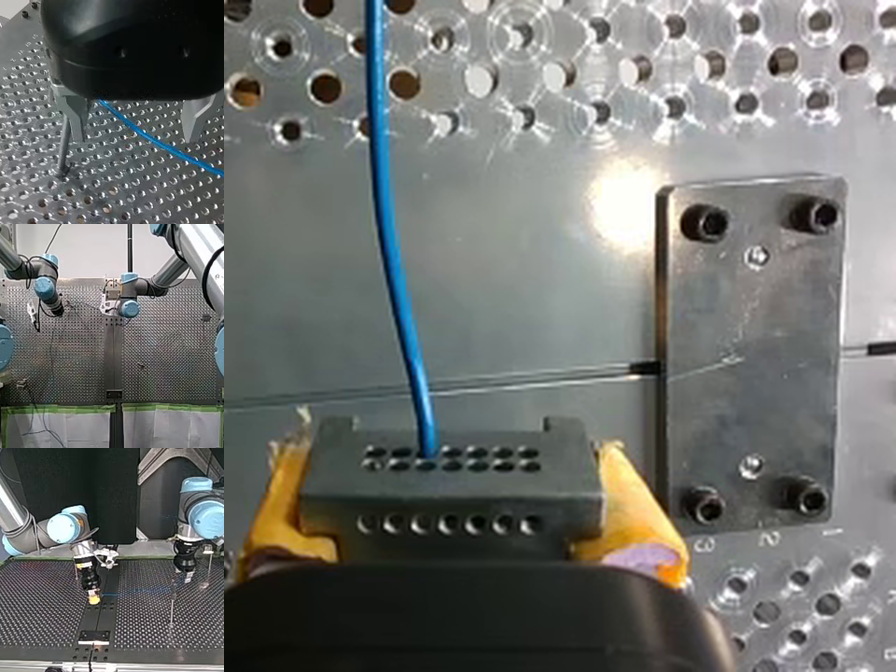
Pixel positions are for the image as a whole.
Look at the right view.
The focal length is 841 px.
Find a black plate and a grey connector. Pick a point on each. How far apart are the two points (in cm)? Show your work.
Black plate: pixel (749, 379), depth ≈ 23.7 cm
Grey connector: pixel (449, 486), depth ≈ 11.3 cm
Gap across the image ≈ 8.7 cm
Depth gap = 23.7 - 11.3 = 12.4 cm
Distance = √(gap across the image² + depth gap²) = √(8.7² + 12.4²) = 15.1 cm
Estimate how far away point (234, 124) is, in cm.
21.2
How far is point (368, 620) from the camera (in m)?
0.077
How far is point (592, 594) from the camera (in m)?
0.080
